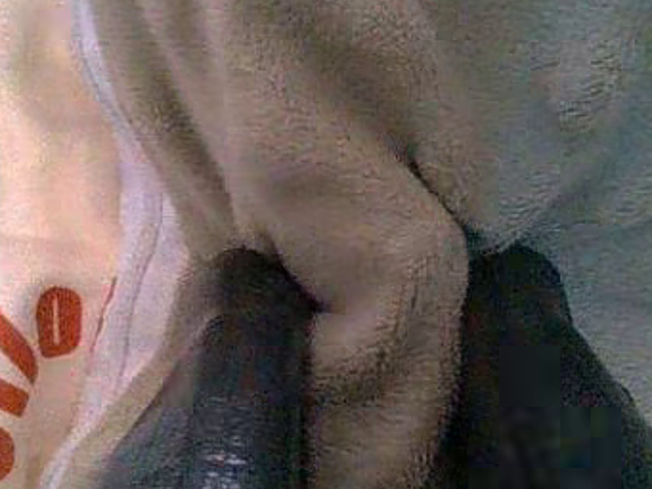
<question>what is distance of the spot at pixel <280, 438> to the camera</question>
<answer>6 cm</answer>
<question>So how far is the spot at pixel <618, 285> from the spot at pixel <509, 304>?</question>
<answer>3 cm</answer>
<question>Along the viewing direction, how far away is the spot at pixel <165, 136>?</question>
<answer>8 cm</answer>
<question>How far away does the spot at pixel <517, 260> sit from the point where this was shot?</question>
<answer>8 cm</answer>
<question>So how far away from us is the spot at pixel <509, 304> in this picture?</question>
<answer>7 cm</answer>
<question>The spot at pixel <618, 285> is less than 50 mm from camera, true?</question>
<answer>No</answer>
